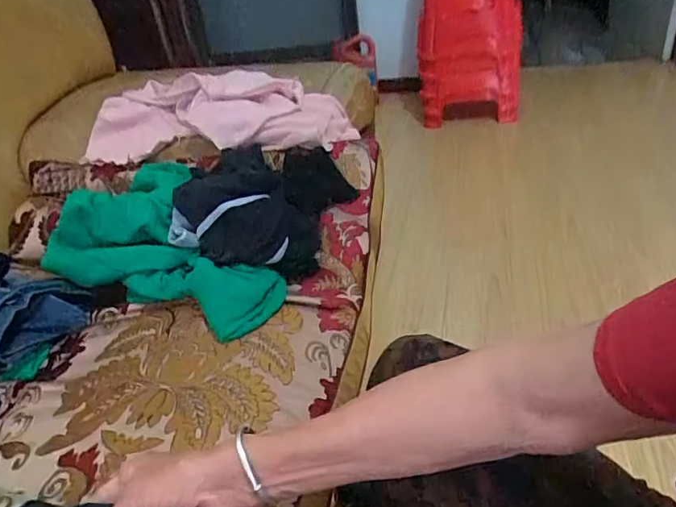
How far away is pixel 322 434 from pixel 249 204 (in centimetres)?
35.0

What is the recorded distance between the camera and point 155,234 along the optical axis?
64.6 cm

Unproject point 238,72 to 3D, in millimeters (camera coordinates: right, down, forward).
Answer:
(-180, -328, 936)

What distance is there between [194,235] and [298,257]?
13.1cm

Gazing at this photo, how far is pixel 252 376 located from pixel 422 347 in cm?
17.6

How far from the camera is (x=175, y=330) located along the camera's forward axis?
0.593 m

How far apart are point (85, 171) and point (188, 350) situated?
1.412ft

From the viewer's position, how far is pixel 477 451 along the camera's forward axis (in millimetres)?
347

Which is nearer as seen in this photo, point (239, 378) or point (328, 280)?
point (239, 378)

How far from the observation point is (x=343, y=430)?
0.361 meters

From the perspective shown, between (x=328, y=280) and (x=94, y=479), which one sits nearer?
(x=94, y=479)

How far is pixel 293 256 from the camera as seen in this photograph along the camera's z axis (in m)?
0.639

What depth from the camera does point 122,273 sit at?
0.644 metres

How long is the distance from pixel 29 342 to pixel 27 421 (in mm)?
121

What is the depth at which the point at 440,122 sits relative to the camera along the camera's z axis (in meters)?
2.668

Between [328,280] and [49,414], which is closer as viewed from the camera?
[49,414]

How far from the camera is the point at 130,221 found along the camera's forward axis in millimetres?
655

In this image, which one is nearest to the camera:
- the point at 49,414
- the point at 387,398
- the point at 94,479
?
the point at 387,398

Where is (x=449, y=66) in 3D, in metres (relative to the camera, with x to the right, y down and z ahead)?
(0.577, -0.971, 2.673)

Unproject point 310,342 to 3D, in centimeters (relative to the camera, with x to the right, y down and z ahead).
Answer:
(-3.1, 10.1, 58.5)

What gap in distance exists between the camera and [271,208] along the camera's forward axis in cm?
65.0

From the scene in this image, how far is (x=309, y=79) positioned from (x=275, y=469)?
931mm

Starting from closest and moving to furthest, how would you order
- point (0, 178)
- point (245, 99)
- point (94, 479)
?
point (94, 479) → point (245, 99) → point (0, 178)
